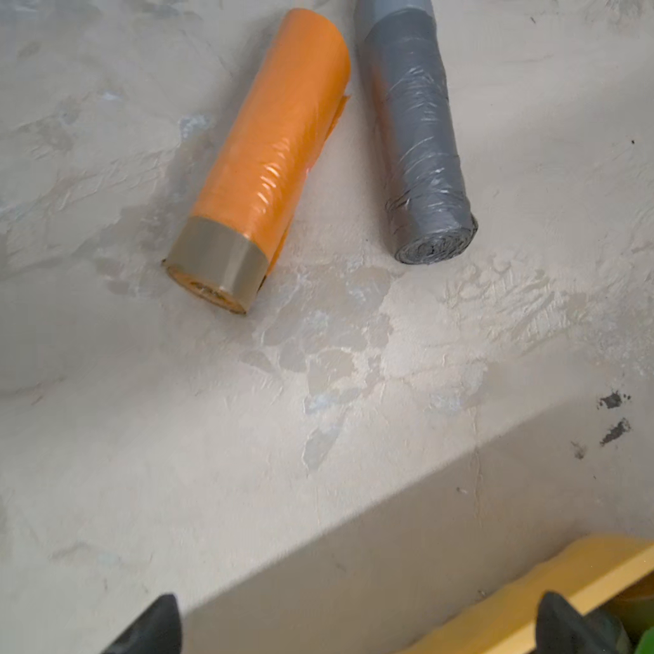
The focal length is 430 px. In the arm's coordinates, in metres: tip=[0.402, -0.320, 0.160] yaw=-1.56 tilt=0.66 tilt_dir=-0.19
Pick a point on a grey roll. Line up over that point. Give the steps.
Grey roll: at (421, 132)
Going straight down, the gripper lands at: (323, 515)
Gap right in the image ≈ 0.044 m
Gap up in the image ≈ 0.182 m
Image right, in the arm's axes = (cos(yaw), sin(yaw)) = (cos(-1.56), sin(-1.56)) = (0.011, -1.000)
Image up, in the arm's axes = (-sin(yaw), cos(yaw)) = (1.000, 0.011)
Move = gap right × image right + gap up × image up = 0.044 × (0.011, -1.000) + 0.182 × (1.000, 0.011) = (0.182, -0.042) m
Goal = tip + move = (0.402, -0.320) + (0.182, -0.042) = (0.584, -0.362) m
Distance to move = √(0.182² + (-0.042)²) = 0.187 m
Lined up before moving (within 0.02 m)? 0.187 ≥ 0.02, so no
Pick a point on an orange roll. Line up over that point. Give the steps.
Orange roll: at (274, 151)
Going straight down, the gripper lands at: (323, 515)
Gap right in the image ≈ -0.029 m
Gap up in the image ≈ 0.165 m
Image right, in the arm's axes = (cos(yaw), sin(yaw)) = (cos(-1.56), sin(-1.56)) = (0.011, -1.000)
Image up, in the arm's axes = (-sin(yaw), cos(yaw)) = (1.000, 0.011)
Move = gap right × image right + gap up × image up = -0.029 × (0.011, -1.000) + 0.165 × (1.000, 0.011) = (0.165, 0.031) m
Goal = tip + move = (0.402, -0.320) + (0.165, 0.031) = (0.567, -0.289) m
Distance to move = √(0.165² + 0.031²) = 0.168 m
Lined up before moving (within 0.02 m)? 0.168 ≥ 0.02, so no
